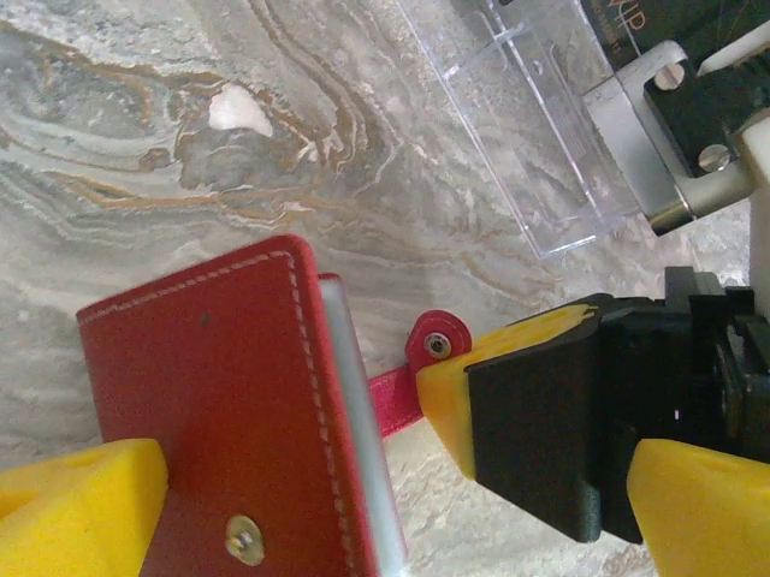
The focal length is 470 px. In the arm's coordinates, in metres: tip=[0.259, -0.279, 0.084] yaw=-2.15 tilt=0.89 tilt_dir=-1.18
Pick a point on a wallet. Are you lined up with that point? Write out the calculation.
Wallet: pixel (225, 360)
Spot straight below the gripper: (272, 445)
Error right in the image ≈ -0.032 m
Error up in the image ≈ 0.020 m
Image right, in the arm's axes = (cos(yaw), sin(yaw)) = (cos(-2.15), sin(-2.15)) = (-0.547, -0.837)
Image up, in the arm's axes = (-sin(yaw), cos(yaw)) = (0.837, -0.547)
Move = error right × image right + error up × image up = -0.032 × (-0.547, -0.837) + 0.020 × (0.837, -0.547) = (0.034, 0.016) m
Target = tip + move = (0.259, -0.279) + (0.034, 0.016) = (0.293, -0.263) m
Length of the move = √(0.034² + 0.016²) = 0.038 m
Lined up (within 0.02 m)? 0.038 ≥ 0.02, so no
